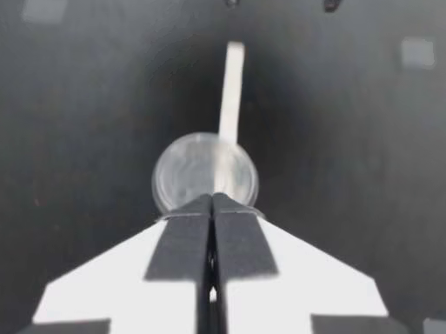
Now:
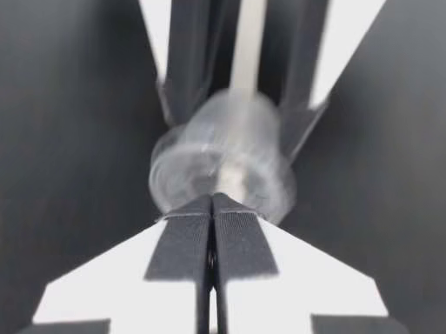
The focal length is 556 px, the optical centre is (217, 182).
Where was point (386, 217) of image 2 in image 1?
[338, 216]
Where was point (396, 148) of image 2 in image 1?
[344, 165]
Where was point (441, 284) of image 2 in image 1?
[380, 263]
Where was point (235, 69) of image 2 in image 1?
[223, 112]
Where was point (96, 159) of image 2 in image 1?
[125, 179]
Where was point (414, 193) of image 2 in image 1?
[358, 197]
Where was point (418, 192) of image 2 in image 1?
[362, 197]
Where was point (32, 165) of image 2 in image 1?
[79, 185]
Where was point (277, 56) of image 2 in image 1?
[254, 101]
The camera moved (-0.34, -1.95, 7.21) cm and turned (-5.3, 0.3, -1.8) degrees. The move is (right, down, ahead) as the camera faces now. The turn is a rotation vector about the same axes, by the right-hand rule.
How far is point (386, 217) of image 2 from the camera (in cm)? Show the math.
In image 1: (338, 216)
Lens distortion: small
Corrected for the turn = (338, 216) rotated by (5.3, -0.3, 1.8) degrees = (334, 168)
Parallax in x = 334 − 386 = -52 px
Pixels from centre = 334 − 217 = 117 px
Depth = (focal length × move right − pixels from centre × move ahead) ÷ parallax = (556 × (-0.34) − 117 × 7.21) ÷ (-52) = (-189.04 − 843.57) ÷ (-52) = -1032.61 ÷ (-52) = 19.9 cm
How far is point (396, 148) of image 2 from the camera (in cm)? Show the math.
In image 1: (344, 165)
Lens distortion: small
Corrected for the turn = (344, 165) rotated by (5.3, -0.3, 1.8) degrees = (343, 117)
Parallax in x = 343 − 396 = -53 px
Pixels from centre = 343 − 217 = 126 px
Depth = (focal length × move right − pixels from centre × move ahead) ÷ parallax = (556 × (-0.34) − 126 × 7.21) ÷ (-53) = (-189.04 − 908.46) ÷ (-53) = -1097.5 ÷ (-53) = 20.7 cm
